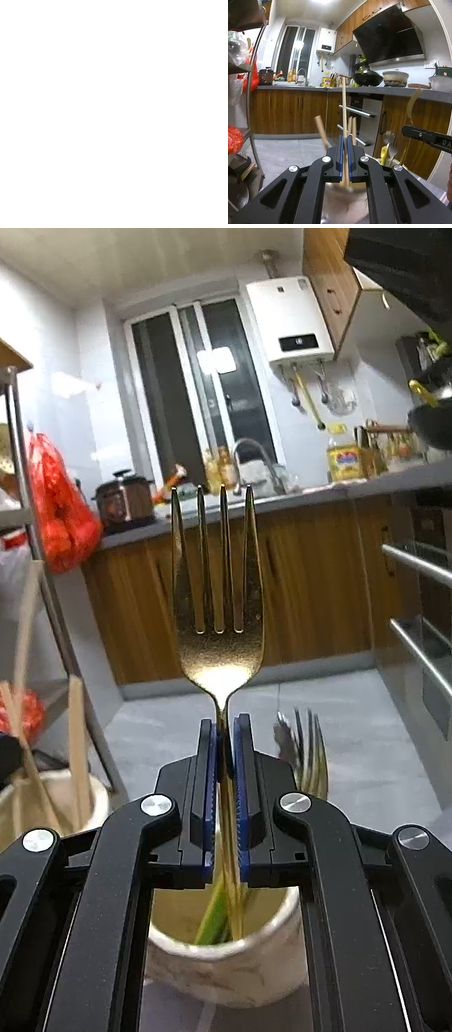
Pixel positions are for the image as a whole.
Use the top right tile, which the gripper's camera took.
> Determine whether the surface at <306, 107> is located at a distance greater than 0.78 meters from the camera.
Yes.
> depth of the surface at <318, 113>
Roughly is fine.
1.6 meters.
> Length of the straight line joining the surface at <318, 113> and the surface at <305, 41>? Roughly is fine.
1.6 meters.
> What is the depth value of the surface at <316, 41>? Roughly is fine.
1.9 meters.
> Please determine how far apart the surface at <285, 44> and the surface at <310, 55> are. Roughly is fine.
0.6 meters.
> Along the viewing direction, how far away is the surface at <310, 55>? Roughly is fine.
1.9 meters.
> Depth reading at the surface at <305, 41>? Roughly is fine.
1.8 meters.
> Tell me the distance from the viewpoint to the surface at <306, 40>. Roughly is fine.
1.8 meters.
